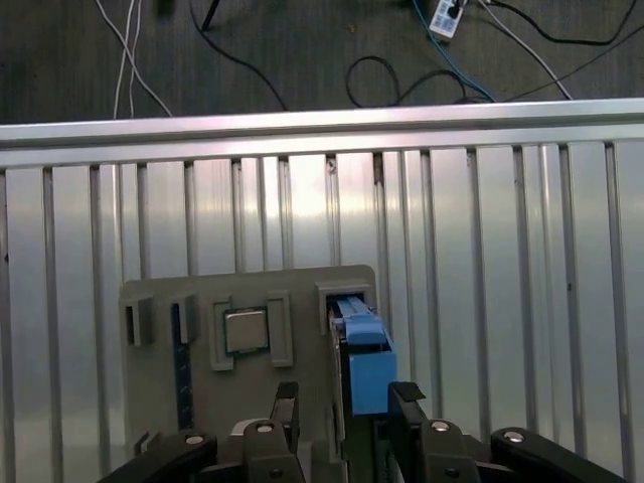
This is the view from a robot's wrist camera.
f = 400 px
Q1. If a scanner bar swept this photo starting at its right side, which would it pass over sooner, the small square silver chip near (244,330) or the disk?
A1. the disk

Q2. If the two objects were actually the same size, which would look smaller in the image, the small square silver chip near (244,330) or the disk?
A2. the small square silver chip

Q3. If the image were flipped vertically, which would be further left, the small square silver chip near (244,330) or the disk?
A3. the small square silver chip

Q4. Would the disk need a longer hook than the small square silver chip near (244,330) to pull it in to the camera?
A4. no

